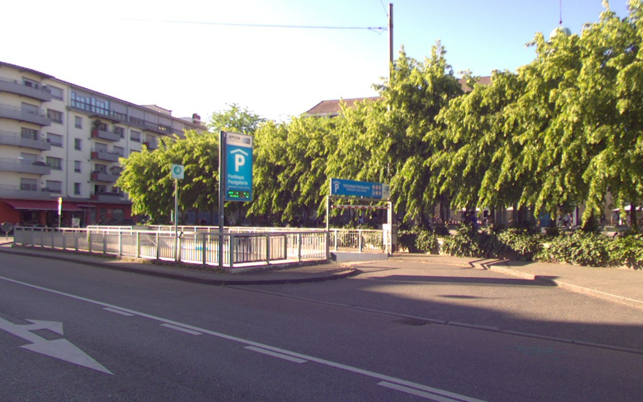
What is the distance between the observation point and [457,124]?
57.8 ft

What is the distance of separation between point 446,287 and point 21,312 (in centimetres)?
840

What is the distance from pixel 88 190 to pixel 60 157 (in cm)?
586

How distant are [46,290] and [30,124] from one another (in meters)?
53.6

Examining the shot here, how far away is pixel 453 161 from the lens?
16667 millimetres

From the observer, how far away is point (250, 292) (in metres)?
11.2

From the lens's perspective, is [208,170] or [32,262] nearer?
[32,262]

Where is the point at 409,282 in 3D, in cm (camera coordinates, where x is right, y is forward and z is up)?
(227, 1216, -202)

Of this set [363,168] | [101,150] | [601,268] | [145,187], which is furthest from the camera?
[101,150]

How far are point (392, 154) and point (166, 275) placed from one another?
1010cm

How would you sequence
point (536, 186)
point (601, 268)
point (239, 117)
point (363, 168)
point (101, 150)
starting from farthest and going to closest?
1. point (101, 150)
2. point (239, 117)
3. point (363, 168)
4. point (536, 186)
5. point (601, 268)

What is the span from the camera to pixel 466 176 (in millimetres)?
16868

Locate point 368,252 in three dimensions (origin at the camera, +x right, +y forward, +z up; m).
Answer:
(2.20, 22.16, -2.34)

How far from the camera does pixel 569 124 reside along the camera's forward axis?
534 inches

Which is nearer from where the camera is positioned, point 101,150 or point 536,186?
point 536,186

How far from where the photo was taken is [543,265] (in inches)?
572

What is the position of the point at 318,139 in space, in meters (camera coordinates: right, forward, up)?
(-0.14, 27.05, 3.34)

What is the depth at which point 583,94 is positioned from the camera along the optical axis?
13.2 meters

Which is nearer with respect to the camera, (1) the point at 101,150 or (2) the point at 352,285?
(2) the point at 352,285

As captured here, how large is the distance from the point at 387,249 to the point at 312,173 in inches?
344

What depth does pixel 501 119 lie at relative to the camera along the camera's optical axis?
1619 centimetres

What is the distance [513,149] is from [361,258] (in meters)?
7.64

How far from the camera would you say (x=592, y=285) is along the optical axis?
1044 centimetres
